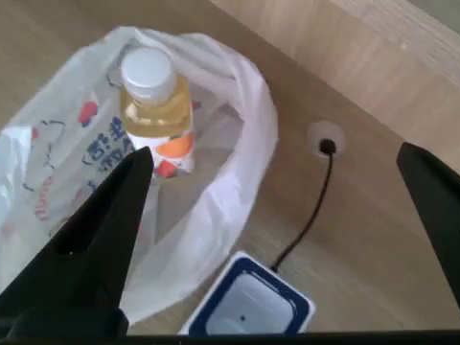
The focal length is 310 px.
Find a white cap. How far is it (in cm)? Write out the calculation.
Location: (149, 72)
Edges: (122, 75), (176, 75)
Apparent size = 176 − 122 = 54 px
Actual size ≈ 4.0 cm
Distance from the camera = focal length × actual size ÷ apparent size = 310 × 4.0 ÷ 54 = 23.0 cm
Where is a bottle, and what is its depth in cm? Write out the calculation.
Location: (155, 96)
Edges: (120, 115), (190, 110)
Apparent size = √((190 − 120)² + (115 − 110)²) = 70 px
Actual size ≈ 5.9 cm
Distance from the camera = focal length × actual size ÷ apparent size = 310 × 5.9 ÷ 70 = 26.1 cm
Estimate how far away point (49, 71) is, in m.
0.410
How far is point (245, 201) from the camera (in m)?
0.341
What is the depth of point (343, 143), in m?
0.433
